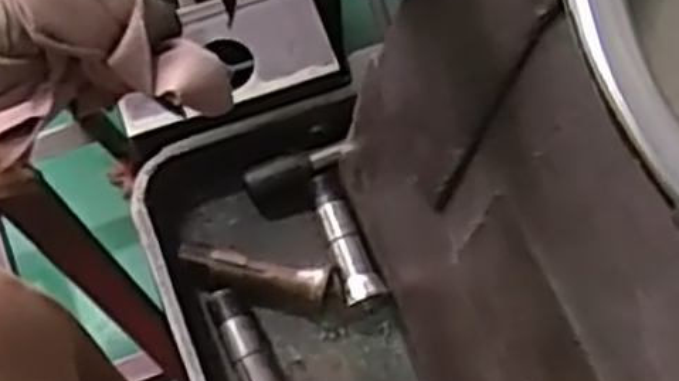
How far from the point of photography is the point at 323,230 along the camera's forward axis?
0.510 m

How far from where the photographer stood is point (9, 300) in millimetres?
369

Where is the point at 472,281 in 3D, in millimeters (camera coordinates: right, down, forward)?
(50, 34, 379)

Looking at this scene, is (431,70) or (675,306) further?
(431,70)

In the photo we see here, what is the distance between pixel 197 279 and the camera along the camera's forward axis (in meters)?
0.493

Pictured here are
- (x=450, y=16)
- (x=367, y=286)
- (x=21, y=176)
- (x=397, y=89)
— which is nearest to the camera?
(x=450, y=16)

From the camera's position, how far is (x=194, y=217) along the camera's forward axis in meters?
0.521

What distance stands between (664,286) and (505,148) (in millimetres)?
82

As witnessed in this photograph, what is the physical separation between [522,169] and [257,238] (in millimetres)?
228

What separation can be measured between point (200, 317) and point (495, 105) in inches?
8.79

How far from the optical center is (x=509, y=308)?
0.349 m

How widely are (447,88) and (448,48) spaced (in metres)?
0.014

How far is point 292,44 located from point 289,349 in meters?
0.154

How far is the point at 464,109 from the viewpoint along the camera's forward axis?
0.340m

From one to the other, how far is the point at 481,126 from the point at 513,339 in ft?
0.251

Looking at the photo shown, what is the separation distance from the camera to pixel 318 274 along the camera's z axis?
19.13 inches

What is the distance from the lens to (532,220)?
1.059 feet

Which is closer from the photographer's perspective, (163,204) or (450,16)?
(450,16)

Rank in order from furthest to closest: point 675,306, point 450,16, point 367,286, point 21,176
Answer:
point 21,176, point 367,286, point 450,16, point 675,306

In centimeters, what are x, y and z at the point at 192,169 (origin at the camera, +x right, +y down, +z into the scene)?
(-7.4, -1.1, 51.2)

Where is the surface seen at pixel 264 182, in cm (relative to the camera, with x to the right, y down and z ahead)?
(-3.8, -0.4, 51.4)

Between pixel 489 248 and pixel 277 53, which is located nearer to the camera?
pixel 489 248

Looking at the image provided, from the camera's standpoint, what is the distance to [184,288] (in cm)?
49.4
